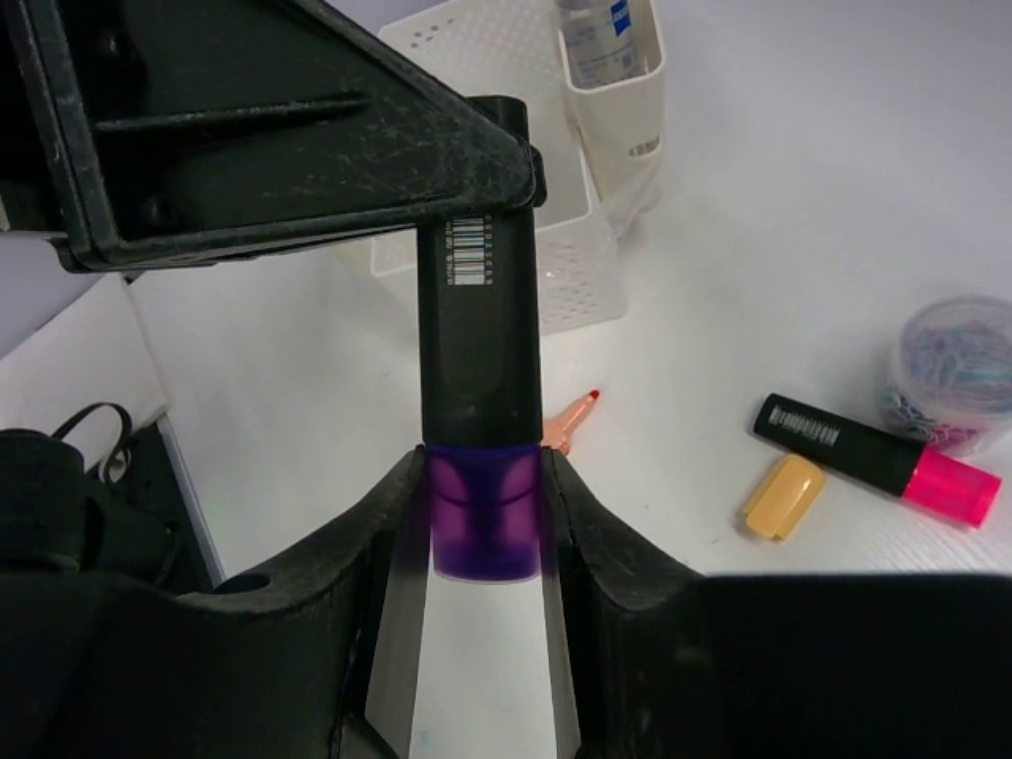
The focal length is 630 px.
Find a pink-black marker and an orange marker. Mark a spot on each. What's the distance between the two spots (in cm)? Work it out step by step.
Pink-black marker: at (887, 462), depth: about 28.7 cm
Orange marker: at (560, 426), depth: about 35.5 cm
Difference across the image: about 14.7 cm
Depth difference = 35.5 - 28.7 = 6.8 cm
Distance = sqrt(difference across the image^2 + depth difference^2) = sqrt(14.7^2 + 6.8^2) = 16.2 cm
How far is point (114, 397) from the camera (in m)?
0.50
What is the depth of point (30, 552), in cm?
30.5
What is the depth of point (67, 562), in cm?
32.1
